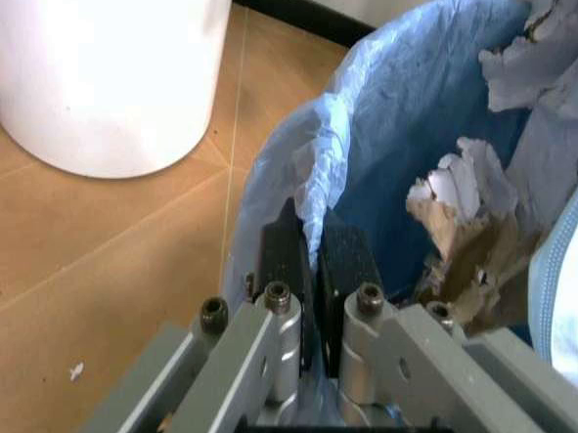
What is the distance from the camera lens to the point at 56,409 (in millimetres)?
316

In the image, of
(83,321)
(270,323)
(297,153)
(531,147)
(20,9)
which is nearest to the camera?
(270,323)

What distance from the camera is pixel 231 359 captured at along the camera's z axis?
7.1 cm

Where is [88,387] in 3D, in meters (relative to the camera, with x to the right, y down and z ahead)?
(-0.218, 0.139, 0.334)

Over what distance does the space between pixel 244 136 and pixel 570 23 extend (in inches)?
19.58

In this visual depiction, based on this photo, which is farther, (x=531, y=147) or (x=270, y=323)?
(x=531, y=147)

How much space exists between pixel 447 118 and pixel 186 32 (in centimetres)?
31.2

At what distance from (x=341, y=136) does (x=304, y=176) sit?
18 mm

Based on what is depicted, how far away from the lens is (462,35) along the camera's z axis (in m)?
0.166

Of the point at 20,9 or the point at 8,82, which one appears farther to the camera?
the point at 8,82

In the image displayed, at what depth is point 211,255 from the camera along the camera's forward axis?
1.502ft

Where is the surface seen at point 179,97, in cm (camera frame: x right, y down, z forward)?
(-15.2, -12.4, 43.4)

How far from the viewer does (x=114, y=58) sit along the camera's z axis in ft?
1.135

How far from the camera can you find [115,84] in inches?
14.44

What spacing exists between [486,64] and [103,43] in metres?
0.354

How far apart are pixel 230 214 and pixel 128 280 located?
16.5 cm

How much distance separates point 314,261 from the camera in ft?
0.358

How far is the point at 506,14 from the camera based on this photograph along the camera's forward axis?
16.4cm

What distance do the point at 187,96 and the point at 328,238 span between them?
39.7 cm

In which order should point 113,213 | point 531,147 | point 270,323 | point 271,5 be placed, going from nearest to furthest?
point 270,323 < point 531,147 < point 113,213 < point 271,5

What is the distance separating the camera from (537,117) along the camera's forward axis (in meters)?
0.172

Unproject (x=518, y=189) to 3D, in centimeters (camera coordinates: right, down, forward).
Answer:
(12.9, -1.2, 18.0)

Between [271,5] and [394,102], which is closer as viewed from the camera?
[394,102]
